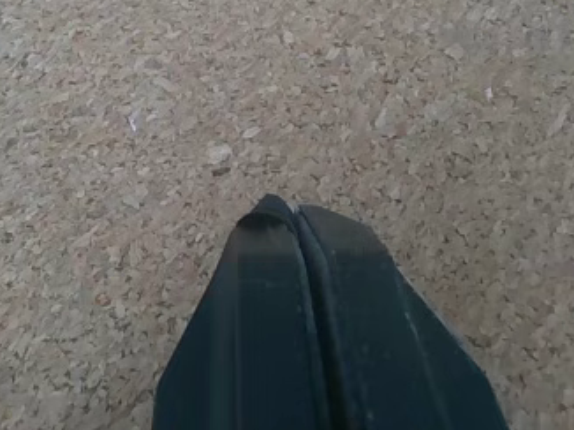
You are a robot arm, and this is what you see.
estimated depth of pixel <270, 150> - 11.9 cm
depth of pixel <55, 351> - 9.9 cm
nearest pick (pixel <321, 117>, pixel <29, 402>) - pixel <29, 402>
